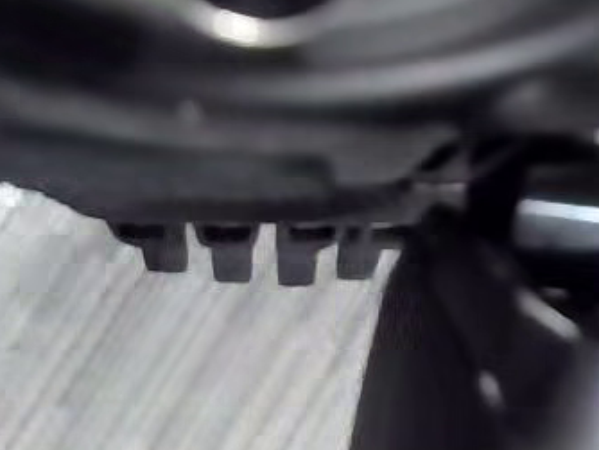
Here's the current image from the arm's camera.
Point (52,273) has a depth from the camera of 22.4 in.
Point (409,327) has a depth from the camera of 2.5 in.
Point (433,171) has a depth from the camera of 2.5 in.
Point (153,305) has a depth from the camera of 24.3 in.
Point (81,345) has a depth from the camera of 23.4 in.
